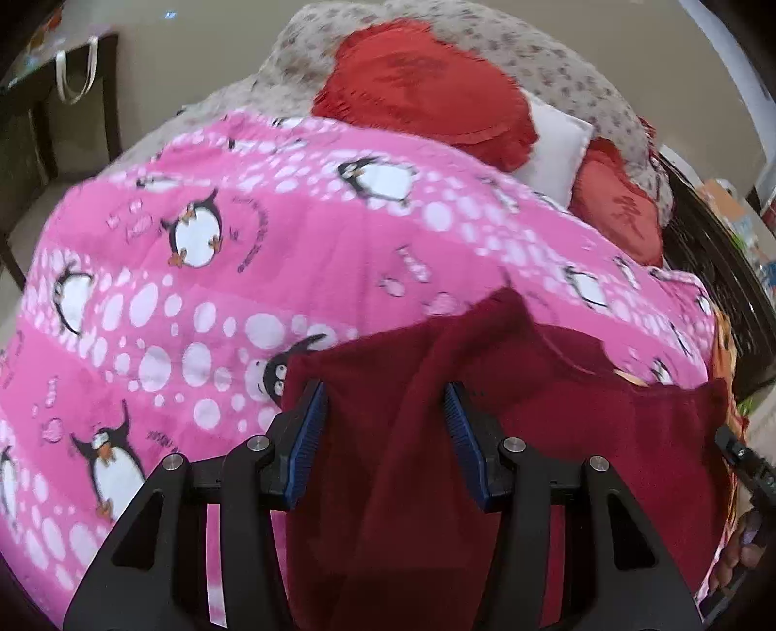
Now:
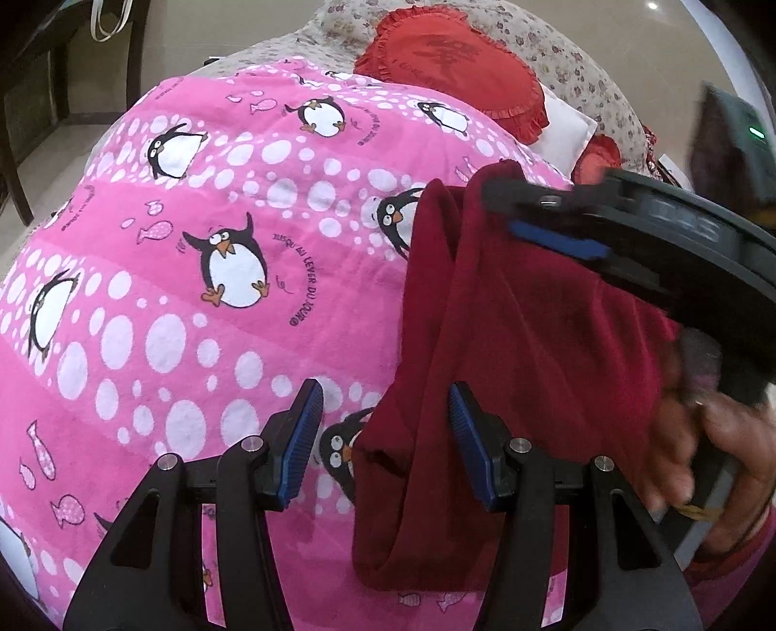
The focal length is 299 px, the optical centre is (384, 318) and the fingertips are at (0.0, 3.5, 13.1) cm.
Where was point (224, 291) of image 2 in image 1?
[112, 507]
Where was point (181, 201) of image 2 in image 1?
[69, 385]
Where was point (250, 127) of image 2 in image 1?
[129, 261]
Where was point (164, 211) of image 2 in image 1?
[56, 402]
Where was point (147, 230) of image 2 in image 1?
[45, 429]
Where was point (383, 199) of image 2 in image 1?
[270, 362]
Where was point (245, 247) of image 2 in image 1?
[123, 450]
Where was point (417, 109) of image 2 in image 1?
[335, 179]
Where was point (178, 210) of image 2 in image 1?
[65, 402]
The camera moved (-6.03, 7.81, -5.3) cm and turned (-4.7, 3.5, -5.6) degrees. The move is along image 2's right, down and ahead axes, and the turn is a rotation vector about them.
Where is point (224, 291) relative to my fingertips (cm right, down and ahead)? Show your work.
Match in image 1: (112, 507)
Lens distortion: too large to triangulate
Depth by eye ≈ 12.2 cm
Right of the camera ≈ -7.3 cm
Down from the camera ≈ -1.2 cm
From the fingertips = (right, down, depth) - fingertips = (-7.3, -1.2, 12.2) - (0.0, 3.5, 13.1) = (-7.3, -4.7, -0.9) cm
If I closed now, would that point be between the fingertips? no
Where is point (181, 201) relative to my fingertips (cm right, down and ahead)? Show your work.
Match in image 1: (69, 385)
Lens distortion: too large to triangulate
Depth by eye ≈ 13.1 cm
Right of the camera ≈ -11.4 cm
Down from the camera ≈ -6.6 cm
From the fingertips = (right, down, depth) - fingertips = (-11.4, -6.6, 13.1) - (0.0, 3.5, 13.1) = (-11.4, -10.1, 0.0) cm
If I closed now, would that point be between the fingertips? no
